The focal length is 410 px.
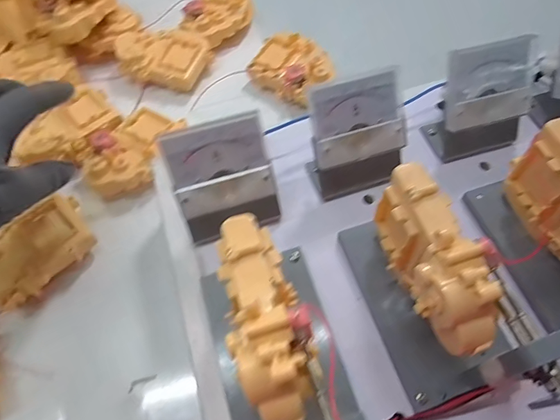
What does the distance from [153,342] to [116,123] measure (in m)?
0.219

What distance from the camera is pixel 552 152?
0.757ft

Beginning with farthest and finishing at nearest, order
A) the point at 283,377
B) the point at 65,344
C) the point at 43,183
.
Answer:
1. the point at 65,344
2. the point at 43,183
3. the point at 283,377

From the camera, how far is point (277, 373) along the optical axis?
0.550ft

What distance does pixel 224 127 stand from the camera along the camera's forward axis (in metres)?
0.251

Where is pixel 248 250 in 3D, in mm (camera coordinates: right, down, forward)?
(-15, 20, 200)

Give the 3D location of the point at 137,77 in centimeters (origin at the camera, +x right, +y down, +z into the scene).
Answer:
(-15.4, -14.4, 45.4)

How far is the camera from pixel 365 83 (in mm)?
263

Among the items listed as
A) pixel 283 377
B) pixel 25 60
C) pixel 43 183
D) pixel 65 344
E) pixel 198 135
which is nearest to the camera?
pixel 283 377

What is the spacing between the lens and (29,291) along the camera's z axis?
0.333 metres

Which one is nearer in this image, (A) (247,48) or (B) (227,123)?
(B) (227,123)

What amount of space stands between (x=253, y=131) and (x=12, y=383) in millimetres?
261

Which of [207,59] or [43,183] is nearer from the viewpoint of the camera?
[43,183]

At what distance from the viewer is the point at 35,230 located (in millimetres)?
351

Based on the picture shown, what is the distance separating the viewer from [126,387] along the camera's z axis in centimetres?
31.1

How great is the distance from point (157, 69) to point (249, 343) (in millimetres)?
361

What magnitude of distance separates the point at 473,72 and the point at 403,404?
0.730 ft

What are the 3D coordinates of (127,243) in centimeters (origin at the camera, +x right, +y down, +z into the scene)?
(-13.7, 3.0, 37.6)

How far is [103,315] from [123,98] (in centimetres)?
25.4

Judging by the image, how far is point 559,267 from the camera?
0.840 feet

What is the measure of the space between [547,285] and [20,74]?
0.518 m

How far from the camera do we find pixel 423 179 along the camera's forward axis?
215 millimetres

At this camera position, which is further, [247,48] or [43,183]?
[247,48]
